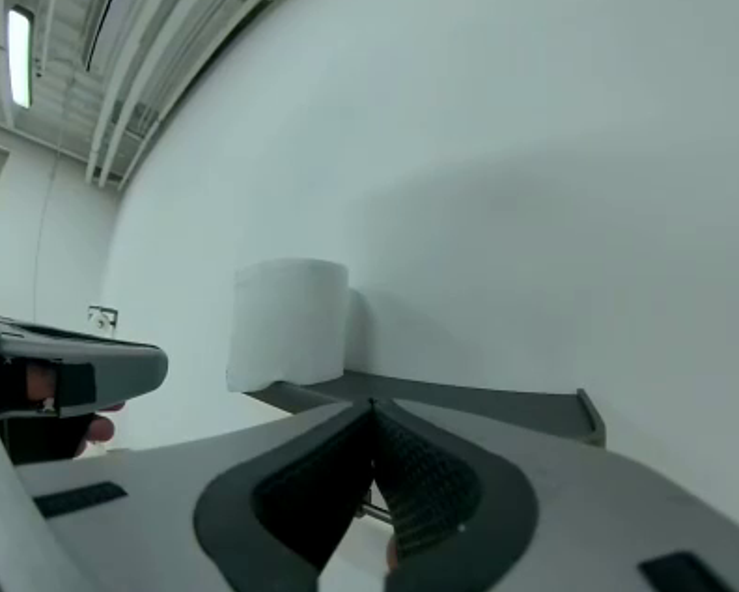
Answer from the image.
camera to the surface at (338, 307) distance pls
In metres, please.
0.257m
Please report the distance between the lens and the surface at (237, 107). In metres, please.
0.667m
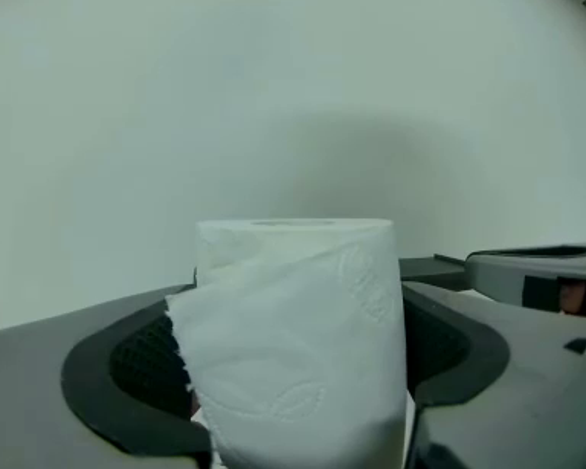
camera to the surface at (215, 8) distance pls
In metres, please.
0.265m
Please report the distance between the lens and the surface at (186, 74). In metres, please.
0.271m
